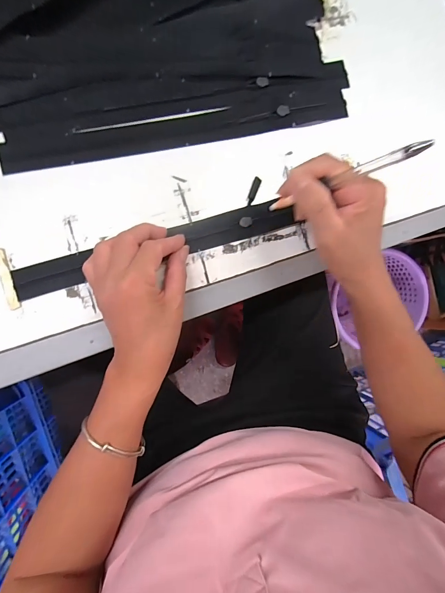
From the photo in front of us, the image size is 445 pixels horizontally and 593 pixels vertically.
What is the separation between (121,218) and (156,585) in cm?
29.4

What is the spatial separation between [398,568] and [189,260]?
0.276 metres

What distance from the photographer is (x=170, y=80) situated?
1.014ft

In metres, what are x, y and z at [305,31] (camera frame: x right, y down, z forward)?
(0.089, -0.285, 0.336)

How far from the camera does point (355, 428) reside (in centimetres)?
43.5

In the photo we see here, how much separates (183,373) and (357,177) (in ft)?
2.963

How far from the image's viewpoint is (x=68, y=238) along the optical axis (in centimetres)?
30.4

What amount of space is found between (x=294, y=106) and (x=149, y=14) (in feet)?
0.542

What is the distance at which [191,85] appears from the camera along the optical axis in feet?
1.029

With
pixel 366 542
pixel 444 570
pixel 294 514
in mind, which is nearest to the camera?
pixel 444 570

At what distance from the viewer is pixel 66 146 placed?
31.2 centimetres

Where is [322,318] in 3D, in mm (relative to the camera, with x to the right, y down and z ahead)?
(143, 31, 447)

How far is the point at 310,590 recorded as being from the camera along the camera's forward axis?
0.188 meters

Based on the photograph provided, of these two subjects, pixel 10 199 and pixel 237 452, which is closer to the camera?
pixel 10 199

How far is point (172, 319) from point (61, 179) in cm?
18.1

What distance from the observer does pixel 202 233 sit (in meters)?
0.323

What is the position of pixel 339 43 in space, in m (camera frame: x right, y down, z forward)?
(0.128, -0.276, 0.341)

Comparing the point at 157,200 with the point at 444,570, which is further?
the point at 157,200

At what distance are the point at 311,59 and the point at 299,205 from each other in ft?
0.650

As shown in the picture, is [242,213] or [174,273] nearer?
[174,273]

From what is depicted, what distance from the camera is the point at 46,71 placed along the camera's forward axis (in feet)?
0.970

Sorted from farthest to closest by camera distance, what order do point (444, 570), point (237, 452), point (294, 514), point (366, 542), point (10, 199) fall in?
point (237, 452) → point (10, 199) → point (294, 514) → point (366, 542) → point (444, 570)

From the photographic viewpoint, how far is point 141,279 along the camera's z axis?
0.250 metres
